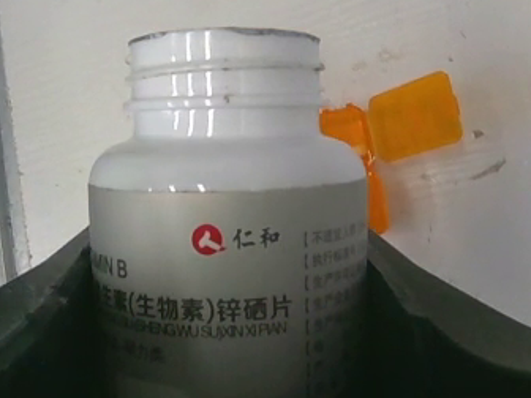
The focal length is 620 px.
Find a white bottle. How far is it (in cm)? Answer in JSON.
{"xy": [229, 297], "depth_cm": 9.0}
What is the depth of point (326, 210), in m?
0.10
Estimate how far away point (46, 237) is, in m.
0.32
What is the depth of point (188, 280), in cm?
9.0
